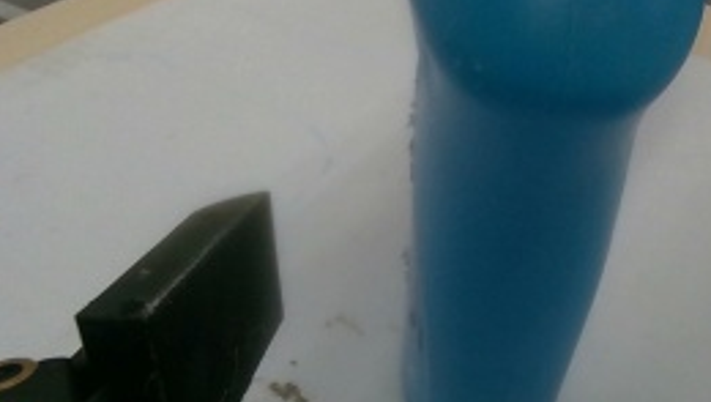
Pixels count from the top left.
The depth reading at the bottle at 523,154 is 9 centimeters.
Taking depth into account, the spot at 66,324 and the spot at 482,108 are 20 centimeters apart.
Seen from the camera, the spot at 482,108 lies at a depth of 9 centimeters.
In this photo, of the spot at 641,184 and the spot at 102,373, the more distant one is the spot at 641,184.
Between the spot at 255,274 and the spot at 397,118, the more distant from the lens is the spot at 397,118.
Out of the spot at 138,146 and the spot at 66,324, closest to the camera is the spot at 66,324.
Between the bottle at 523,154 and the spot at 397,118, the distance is 22 centimeters.
